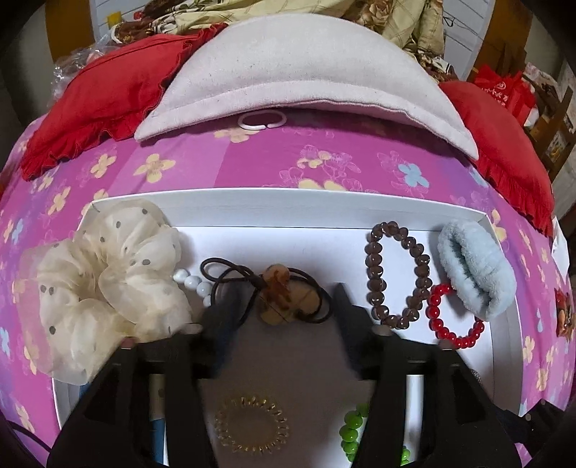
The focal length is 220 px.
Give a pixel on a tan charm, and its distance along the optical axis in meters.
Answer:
(277,293), 0.122 meters

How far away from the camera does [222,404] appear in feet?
0.301

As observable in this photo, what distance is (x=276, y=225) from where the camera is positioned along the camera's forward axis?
0.494 ft

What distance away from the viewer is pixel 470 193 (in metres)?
0.200

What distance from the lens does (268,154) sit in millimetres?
192

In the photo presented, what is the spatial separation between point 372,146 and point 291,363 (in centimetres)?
22.0

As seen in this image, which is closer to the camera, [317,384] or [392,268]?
[317,384]

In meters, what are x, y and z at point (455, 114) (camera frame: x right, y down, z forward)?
(0.220, -0.156, 0.190)

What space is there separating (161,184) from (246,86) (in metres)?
0.120

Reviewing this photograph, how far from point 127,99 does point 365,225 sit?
11.99 inches

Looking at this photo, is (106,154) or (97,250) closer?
(97,250)

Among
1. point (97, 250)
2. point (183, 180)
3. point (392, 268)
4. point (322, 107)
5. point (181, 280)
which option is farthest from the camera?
point (322, 107)

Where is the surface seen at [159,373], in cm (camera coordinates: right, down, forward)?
(-4.9, 5.4, 6.5)

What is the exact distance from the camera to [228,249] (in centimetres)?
14.2

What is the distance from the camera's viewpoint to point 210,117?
0.605 feet

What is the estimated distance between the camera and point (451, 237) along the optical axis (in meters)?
0.132

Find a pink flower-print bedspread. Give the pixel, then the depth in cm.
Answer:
(251, 161), 18.6 cm

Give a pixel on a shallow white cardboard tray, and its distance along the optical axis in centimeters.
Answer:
(288, 211), 14.1 centimeters

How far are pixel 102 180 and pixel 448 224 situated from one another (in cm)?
32.0

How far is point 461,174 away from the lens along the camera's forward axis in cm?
21.2
